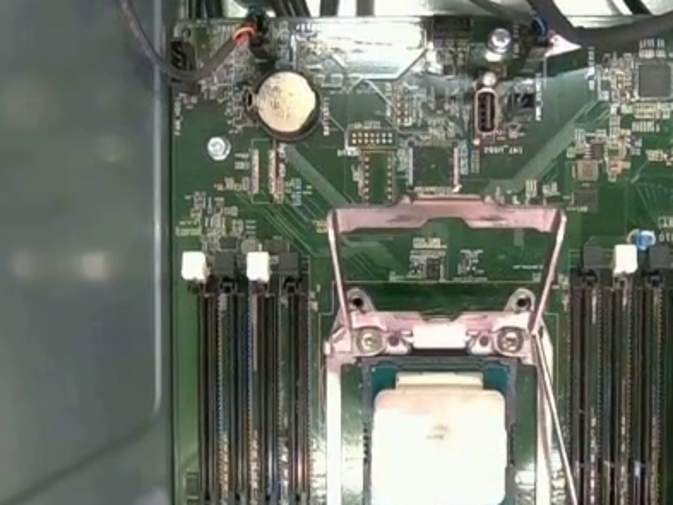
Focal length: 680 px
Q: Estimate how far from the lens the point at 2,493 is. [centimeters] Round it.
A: Maybe 15 cm.
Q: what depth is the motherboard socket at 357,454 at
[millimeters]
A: Approximately 227 mm.
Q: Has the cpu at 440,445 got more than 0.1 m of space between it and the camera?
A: Yes.
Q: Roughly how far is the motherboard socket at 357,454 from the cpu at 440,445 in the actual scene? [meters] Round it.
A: Somewhere around 0.03 m.
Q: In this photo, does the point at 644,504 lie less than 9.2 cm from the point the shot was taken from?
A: No.
